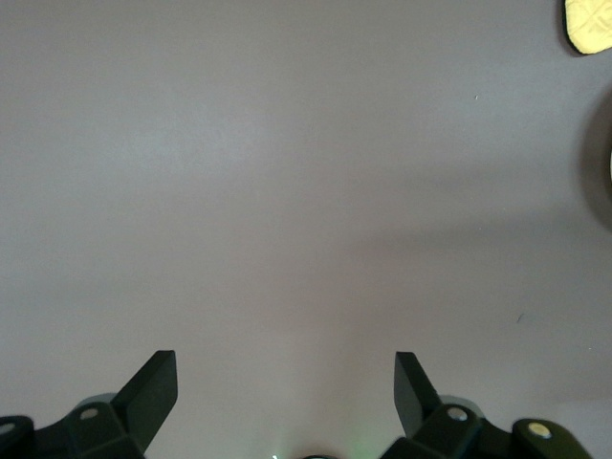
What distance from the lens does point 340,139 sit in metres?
0.578

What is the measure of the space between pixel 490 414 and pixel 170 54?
2.687 ft

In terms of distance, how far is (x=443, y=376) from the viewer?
0.660 m

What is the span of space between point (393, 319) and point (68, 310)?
57.2cm

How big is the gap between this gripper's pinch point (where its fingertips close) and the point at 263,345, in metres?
0.515

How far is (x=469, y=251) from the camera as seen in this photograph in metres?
0.613

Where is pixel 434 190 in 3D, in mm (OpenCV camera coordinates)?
(201, -69, 593)

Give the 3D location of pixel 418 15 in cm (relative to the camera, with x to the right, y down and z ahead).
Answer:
(16.1, -32.1, 54.1)

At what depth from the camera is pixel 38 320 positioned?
657mm

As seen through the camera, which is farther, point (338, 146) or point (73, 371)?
point (73, 371)

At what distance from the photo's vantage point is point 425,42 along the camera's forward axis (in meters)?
0.548

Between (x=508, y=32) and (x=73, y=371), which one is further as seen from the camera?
(x=73, y=371)

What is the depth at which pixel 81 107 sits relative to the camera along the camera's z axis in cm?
57.9

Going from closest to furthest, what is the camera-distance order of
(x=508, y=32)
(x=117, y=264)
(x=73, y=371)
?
(x=508, y=32) → (x=117, y=264) → (x=73, y=371)

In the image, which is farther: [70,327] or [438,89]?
[70,327]

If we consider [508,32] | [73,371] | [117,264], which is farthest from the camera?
[73,371]

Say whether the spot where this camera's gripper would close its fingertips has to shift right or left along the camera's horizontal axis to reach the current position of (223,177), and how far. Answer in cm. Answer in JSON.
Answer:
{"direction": "left", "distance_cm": 12.8}

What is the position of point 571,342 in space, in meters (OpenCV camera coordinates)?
(0.458, 0.191, 0.642)

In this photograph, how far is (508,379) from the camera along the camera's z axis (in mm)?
658

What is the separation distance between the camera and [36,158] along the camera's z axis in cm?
59.7

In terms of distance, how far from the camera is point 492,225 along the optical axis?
23.74 inches

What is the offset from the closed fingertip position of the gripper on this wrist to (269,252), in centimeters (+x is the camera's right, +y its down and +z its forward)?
(-5.6, -3.0, 45.6)

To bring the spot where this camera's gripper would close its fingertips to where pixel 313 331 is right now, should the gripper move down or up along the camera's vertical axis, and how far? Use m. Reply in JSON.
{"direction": "down", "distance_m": 0.108}

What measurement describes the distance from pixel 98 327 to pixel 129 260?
5.64 inches

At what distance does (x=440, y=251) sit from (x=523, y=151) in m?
0.202

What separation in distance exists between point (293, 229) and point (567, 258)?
45.9cm

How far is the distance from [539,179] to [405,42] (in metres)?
0.301
